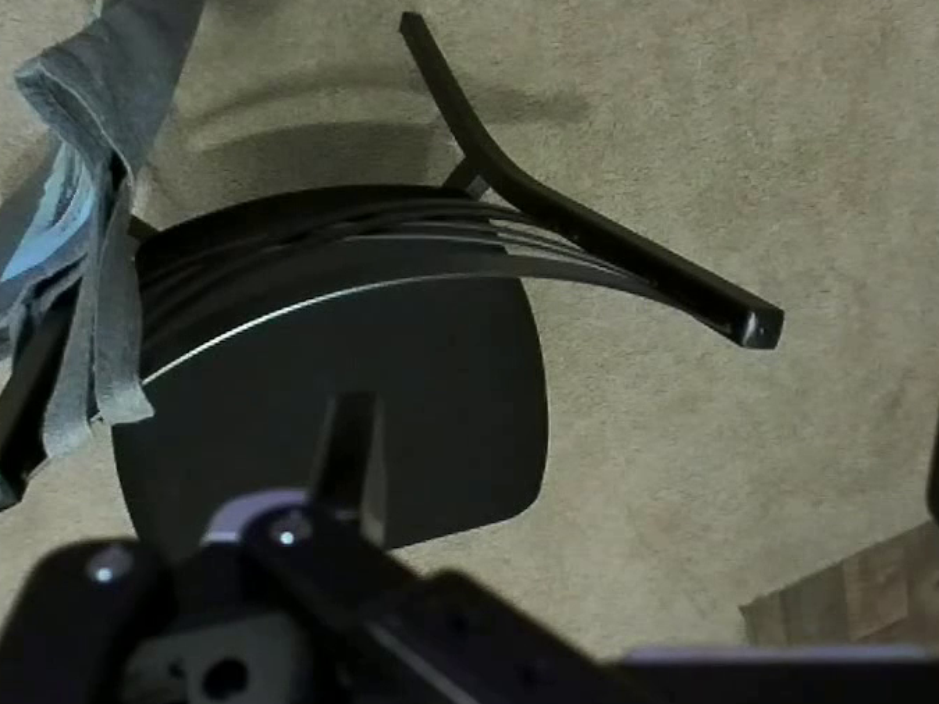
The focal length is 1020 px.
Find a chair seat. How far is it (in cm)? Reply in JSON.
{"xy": [429, 344], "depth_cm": 103.7}
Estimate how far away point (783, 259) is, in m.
1.727
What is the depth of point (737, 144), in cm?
158.5
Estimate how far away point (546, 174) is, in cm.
151.4
